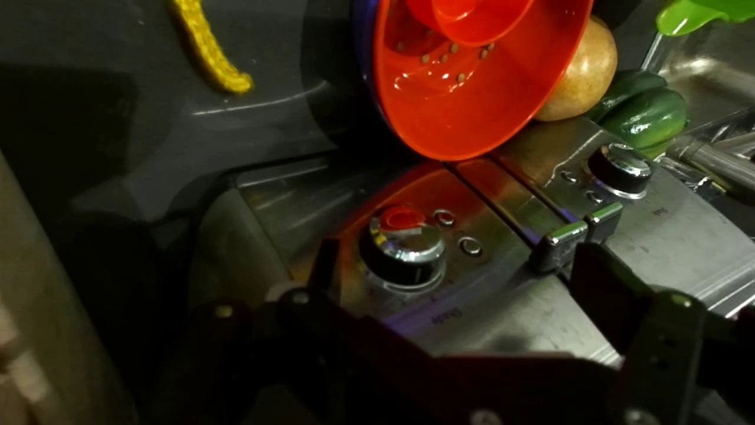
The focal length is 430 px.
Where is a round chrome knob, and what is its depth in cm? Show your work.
Position in the image: (402, 247)
Endpoints: (367, 229), (444, 266)
Span in the image = sqrt((444 - 367)**2 + (266 - 229)**2) = 85 px
True span ~ 3.4 cm
Distance from the camera = focal length * true span / span in the image = 430 * 3.4 / 85 = 17.2 cm
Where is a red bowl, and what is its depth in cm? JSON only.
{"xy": [460, 98], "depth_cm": 25.7}
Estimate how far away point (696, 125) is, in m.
0.639
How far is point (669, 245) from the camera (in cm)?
22.8
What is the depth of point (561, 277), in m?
0.190
